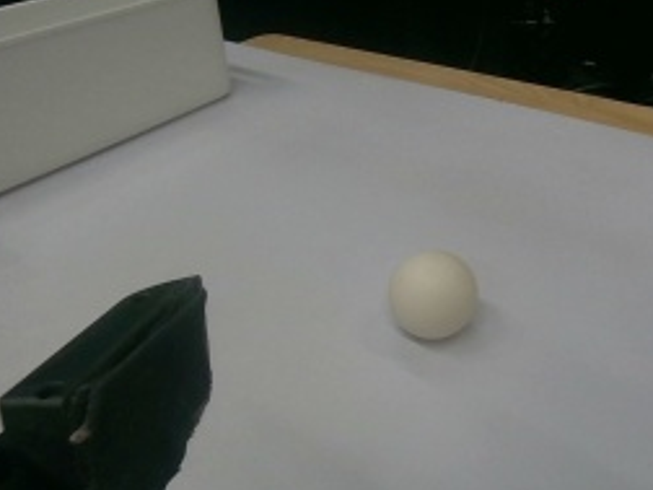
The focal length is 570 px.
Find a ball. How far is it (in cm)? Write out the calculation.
Pixel: (434, 296)
Opposite edges: (387, 296), (478, 296)
Size in the image = 478 − 387 = 91 px
True size ≈ 4.0 cm
Depth = focal length × true size ÷ size in the image = 570 × 4.0 ÷ 91 = 25.1 cm
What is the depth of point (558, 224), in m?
0.331
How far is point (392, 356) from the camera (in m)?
0.259
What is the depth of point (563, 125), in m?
0.429
